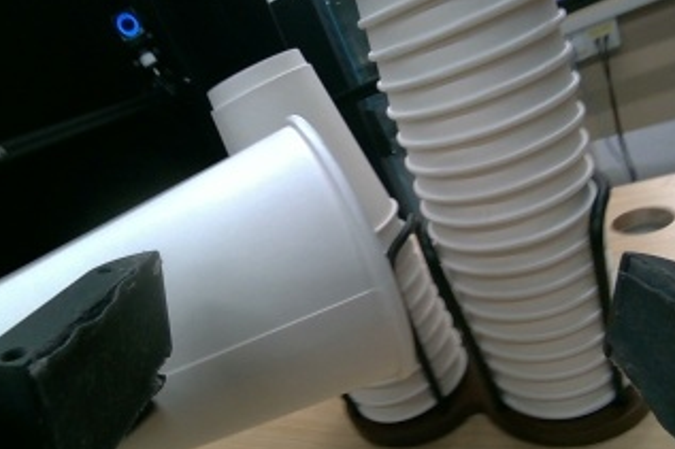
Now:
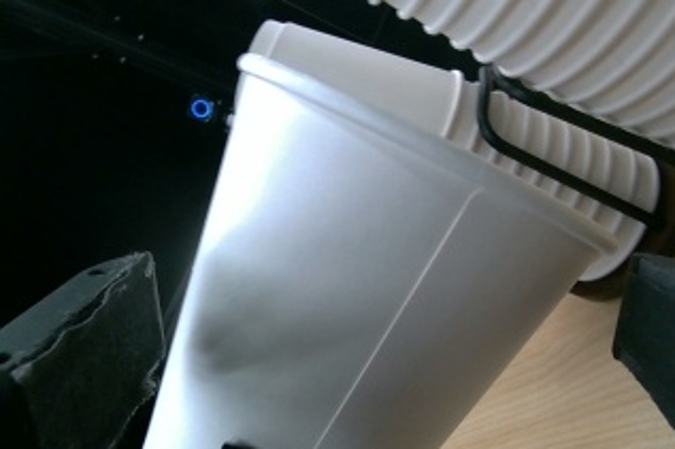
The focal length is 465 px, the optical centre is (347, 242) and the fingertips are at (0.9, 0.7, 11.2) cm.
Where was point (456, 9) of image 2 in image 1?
[441, 174]
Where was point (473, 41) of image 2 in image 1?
[431, 200]
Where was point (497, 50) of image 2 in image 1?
[440, 218]
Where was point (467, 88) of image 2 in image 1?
[395, 219]
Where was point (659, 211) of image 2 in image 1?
[448, 400]
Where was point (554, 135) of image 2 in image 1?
[425, 297]
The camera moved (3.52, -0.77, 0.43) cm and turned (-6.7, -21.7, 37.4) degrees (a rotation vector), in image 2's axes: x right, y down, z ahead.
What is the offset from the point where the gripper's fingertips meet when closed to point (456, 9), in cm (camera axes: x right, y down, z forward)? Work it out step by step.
In image 1: (441, 174)
Lens distortion: small
With the camera's turn undone = (441, 174) rotated by (6.7, 21.7, -37.4) degrees = (546, -7)
Parallax in x = 546 - 456 = 90 px
Pixels from centre = 546 - 347 = 199 px
Depth = (focal length * move right - pixels from centre * move ahead) / parallax = (465 * 3.52 - 199 * 0.43) / 90 = (1636.8 - 85.57) / 90 = 1551.23 / 90 = 17.2 cm
Right of the camera = (x - centre x) * depth / focal length = (456 - 347) * 17.2 / 465 = 4.0 cm
Down from the camera = (y - centre y) * depth / focal length = (9 - 242) * 17.2 / 465 = -8.6 cm
From the fingertips = (right, down, depth) - fingertips = (4.0, -8.6, 17.2) - (0.9, 0.7, 11.2) = (3.1, -9.3, 6.0) cm
Between the fingers? no
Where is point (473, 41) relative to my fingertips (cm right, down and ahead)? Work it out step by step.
In image 1: (431, 200)
Lens distortion: small
With the camera's turn undone = (431, 200) rotated by (6.7, 21.7, -37.4) degrees = (555, 26)
Parallax in x = 555 - 473 = 82 px
Pixels from centre = 555 - 347 = 208 px
Depth = (focal length * move right - pixels from centre * move ahead) / parallax = (465 * 3.52 - 208 * 0.43) / 82 = (1636.8 - 89.44) / 82 = 1547.36 / 82 = 18.9 cm
Right of the camera = (x - centre x) * depth / focal length = (473 - 347) * 18.9 / 465 = 5.1 cm
Down from the camera = (y - centre y) * depth / focal length = (41 - 242) * 18.9 / 465 = -8.2 cm
From the fingertips = (right, down, depth) - fingertips = (5.1, -8.2, 18.9) - (0.9, 0.7, 11.2) = (4.2, -8.9, 7.7) cm
Between the fingers? no
